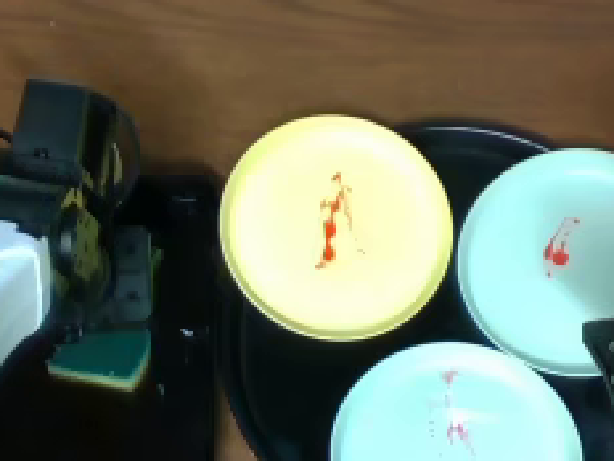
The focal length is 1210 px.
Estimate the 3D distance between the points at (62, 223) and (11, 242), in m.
0.046
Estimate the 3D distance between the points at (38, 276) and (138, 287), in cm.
20.2
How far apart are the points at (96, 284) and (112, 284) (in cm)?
4.0
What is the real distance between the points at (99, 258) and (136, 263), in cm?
5.7
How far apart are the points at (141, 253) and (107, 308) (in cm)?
4.3
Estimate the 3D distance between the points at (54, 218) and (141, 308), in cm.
19.1
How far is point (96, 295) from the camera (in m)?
0.769
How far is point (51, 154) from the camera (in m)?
0.688
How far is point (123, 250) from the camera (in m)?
0.806
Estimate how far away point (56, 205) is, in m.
0.624
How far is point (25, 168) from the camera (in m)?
0.688
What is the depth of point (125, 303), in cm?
80.1
